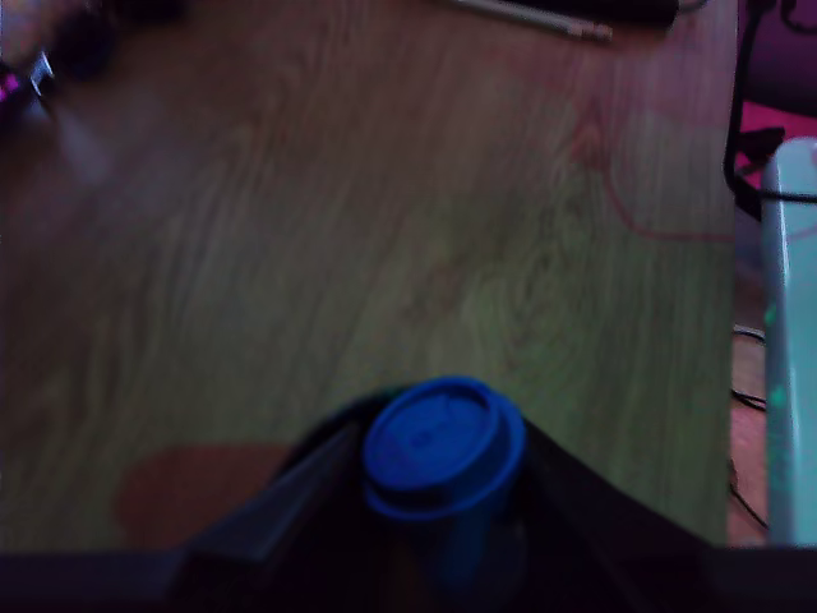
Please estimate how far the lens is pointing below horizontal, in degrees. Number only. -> 57
